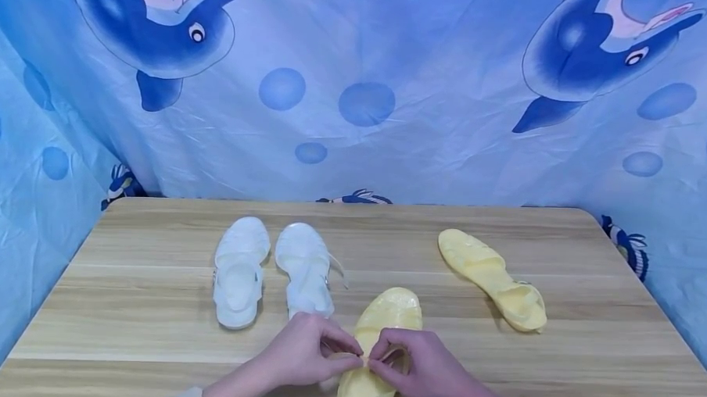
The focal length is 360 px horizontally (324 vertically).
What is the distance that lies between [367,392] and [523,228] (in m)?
0.462

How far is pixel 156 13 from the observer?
18.31 inches

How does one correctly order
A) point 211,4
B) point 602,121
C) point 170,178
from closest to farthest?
point 211,4, point 602,121, point 170,178

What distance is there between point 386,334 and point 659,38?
1.925ft

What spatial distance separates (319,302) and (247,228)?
22.3cm

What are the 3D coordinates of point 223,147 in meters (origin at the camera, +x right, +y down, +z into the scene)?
(-0.234, -0.101, 0.635)

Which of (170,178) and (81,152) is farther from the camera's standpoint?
(170,178)

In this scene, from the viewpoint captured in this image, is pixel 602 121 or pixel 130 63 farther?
pixel 602 121

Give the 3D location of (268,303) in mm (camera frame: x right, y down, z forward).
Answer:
(-138, 189, 580)

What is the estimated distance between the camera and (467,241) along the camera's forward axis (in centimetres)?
68.7

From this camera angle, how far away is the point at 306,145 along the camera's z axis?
2.073 ft

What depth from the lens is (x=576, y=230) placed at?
0.749 m

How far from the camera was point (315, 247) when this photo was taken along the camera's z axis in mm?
636

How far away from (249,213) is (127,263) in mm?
238

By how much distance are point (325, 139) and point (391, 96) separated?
135 millimetres

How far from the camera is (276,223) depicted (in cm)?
73.1

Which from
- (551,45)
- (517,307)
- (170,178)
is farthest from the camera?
(170,178)

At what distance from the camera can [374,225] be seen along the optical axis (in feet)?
2.352

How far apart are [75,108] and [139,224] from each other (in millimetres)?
259

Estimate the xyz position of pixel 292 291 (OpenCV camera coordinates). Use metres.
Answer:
(-0.096, 0.160, 0.559)

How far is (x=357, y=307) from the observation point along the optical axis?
22.72 inches

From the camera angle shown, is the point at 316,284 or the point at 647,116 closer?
the point at 316,284

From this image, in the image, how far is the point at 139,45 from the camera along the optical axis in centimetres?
50.4
